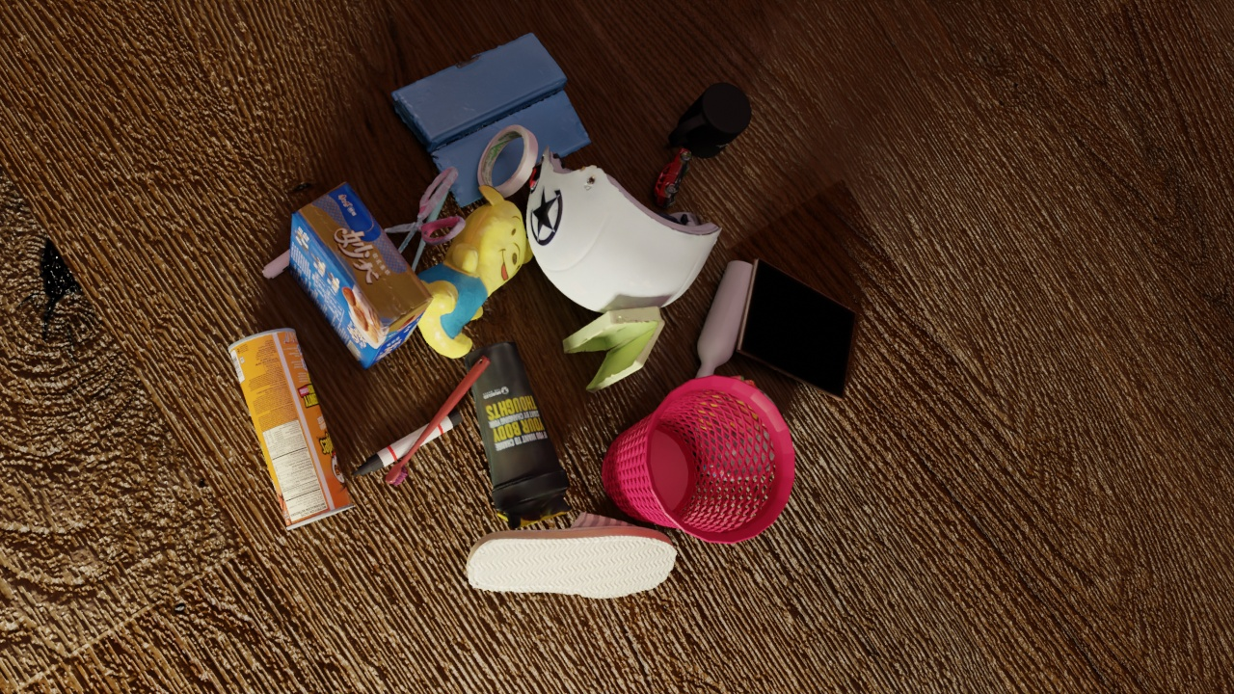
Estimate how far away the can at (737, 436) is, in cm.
121.1
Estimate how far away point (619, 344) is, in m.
1.06
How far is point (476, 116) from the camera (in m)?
1.16
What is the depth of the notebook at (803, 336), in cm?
126.9
